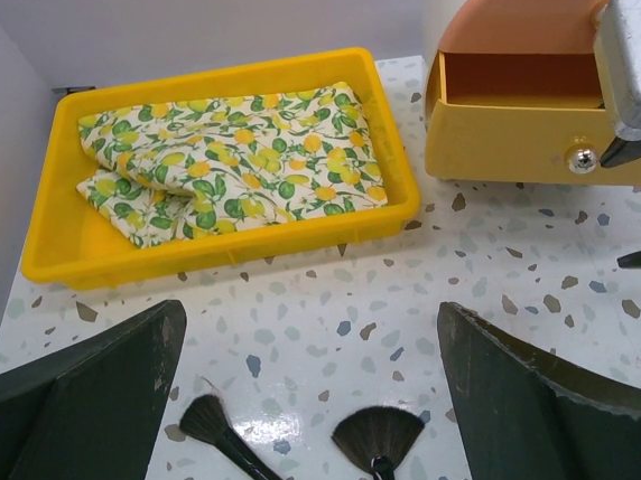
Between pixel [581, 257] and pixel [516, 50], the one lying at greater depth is pixel [581, 257].
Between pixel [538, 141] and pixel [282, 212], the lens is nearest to pixel [538, 141].
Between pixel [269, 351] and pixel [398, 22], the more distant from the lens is pixel [398, 22].
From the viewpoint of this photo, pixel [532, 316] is 39.9 cm away.
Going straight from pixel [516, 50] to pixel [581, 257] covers 22.0 cm.
